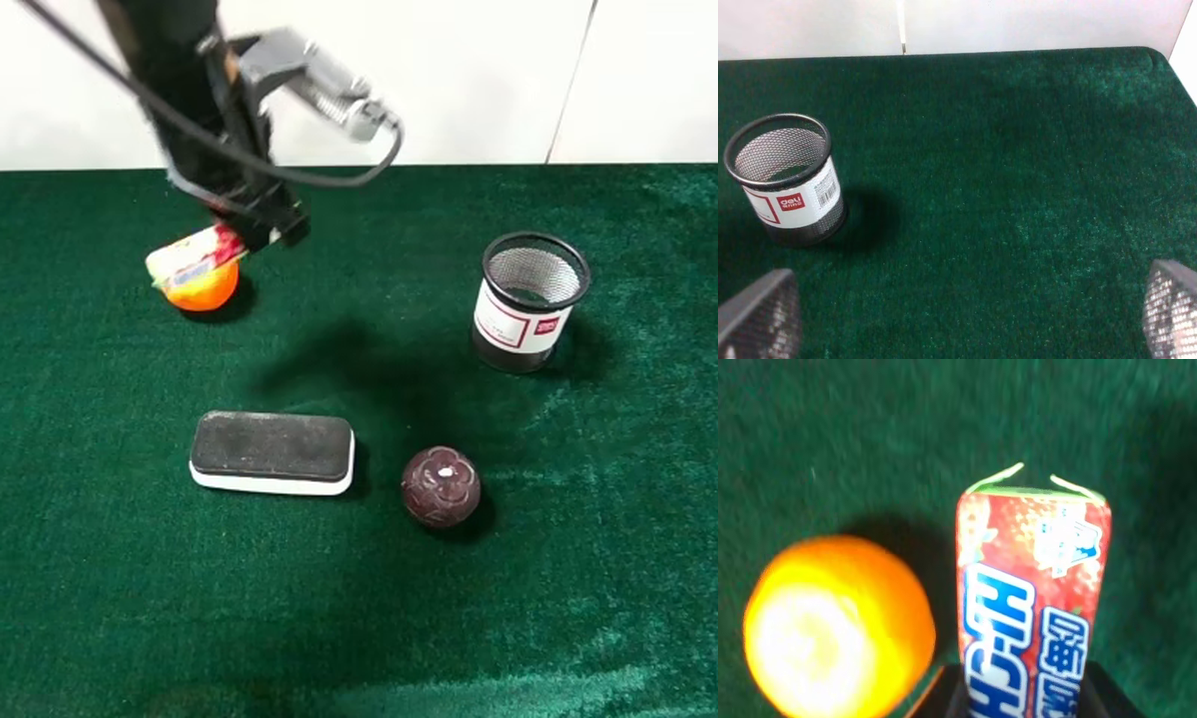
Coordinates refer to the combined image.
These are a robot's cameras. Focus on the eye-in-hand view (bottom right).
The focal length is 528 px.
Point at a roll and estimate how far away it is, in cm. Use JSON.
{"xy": [1031, 612], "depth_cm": 10.1}
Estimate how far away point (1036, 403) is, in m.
0.226
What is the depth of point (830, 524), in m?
0.247
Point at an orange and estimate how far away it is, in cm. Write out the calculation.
Location: (835, 629)
Endpoints: (768, 563), (903, 699)
Size in pixels = sqrt((903 - 768)**2 + (699 - 563)**2) = 192 px
Physical size ~ 7.3 cm
Depth = focal length * physical size / size in pixels = 528 * 7.3 / 192 = 20.1 cm
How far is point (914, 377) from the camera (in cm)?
23.0
